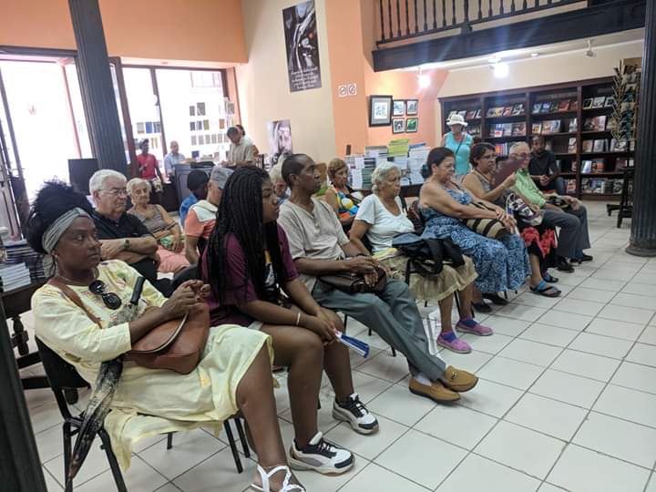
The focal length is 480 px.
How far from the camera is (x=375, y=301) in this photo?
239 cm

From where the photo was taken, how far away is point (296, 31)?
825cm

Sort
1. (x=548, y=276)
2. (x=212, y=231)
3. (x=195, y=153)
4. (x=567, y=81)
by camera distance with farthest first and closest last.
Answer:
(x=195, y=153) > (x=567, y=81) > (x=548, y=276) > (x=212, y=231)

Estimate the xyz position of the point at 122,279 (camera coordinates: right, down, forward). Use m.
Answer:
(-0.83, 0.13, 1.94)

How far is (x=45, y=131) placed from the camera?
778cm

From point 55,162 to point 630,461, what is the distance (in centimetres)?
860

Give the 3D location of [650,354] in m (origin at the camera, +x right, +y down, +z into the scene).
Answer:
(1.82, 0.61, 2.71)

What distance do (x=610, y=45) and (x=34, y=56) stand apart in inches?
332

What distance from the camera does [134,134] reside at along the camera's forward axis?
8.77 m

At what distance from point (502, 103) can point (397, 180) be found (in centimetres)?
624

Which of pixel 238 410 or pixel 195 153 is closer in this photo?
pixel 238 410

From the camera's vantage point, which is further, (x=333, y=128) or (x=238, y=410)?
(x=333, y=128)

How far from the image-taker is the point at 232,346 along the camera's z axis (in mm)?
1701

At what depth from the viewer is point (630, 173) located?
5.80 metres

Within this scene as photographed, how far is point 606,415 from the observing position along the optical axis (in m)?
2.19

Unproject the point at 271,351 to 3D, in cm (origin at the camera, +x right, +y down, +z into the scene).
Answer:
(-22, 41, 186)

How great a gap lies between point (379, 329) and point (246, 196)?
95cm

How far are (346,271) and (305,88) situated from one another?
656 centimetres

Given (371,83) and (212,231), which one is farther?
(371,83)

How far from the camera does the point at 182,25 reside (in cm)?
860

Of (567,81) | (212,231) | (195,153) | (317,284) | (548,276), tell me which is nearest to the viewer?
(212,231)

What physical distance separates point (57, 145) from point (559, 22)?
7.68 m

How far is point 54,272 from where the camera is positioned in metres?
1.81
